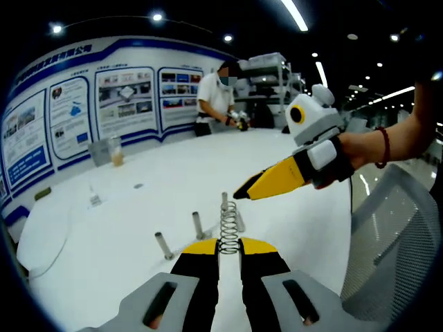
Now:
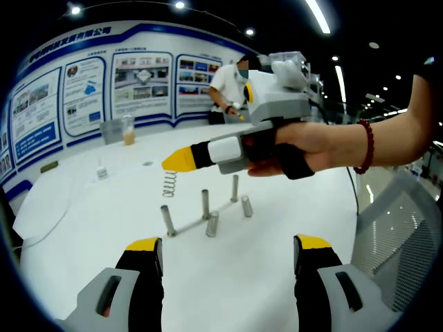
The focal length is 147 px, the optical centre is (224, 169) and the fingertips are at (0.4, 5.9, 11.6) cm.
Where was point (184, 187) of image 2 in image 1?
[175, 211]
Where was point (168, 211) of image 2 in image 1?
[163, 238]
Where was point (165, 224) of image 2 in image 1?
[162, 249]
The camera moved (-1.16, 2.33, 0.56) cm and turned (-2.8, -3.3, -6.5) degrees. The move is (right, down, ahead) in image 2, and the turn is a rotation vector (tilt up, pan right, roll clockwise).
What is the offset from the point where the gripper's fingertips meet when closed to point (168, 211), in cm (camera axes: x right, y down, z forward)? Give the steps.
Match in image 1: (163, 238)
Lens distortion: too large to triangulate
Estimated depth ≈ 19.2 cm
Right of the camera ≈ -8.0 cm
Down from the camera ≈ 6.1 cm
Offset = (right, down, depth) - fingertips = (-8.0, 6.1, 19.2) - (0.4, 5.9, 11.6) = (-8.4, 0.2, 7.6) cm
Is that point where the fingertips would close? no
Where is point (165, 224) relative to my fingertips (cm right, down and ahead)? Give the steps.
Match in image 1: (162, 249)
Lens distortion: too large to triangulate
Estimated depth ≈ 19.8 cm
Right of the camera ≈ -8.9 cm
Down from the camera ≈ 8.3 cm
Offset = (right, down, depth) - fingertips = (-8.9, 8.3, 19.8) - (0.4, 5.9, 11.6) = (-9.3, 2.4, 8.2) cm
Is that point where the fingertips would close? no
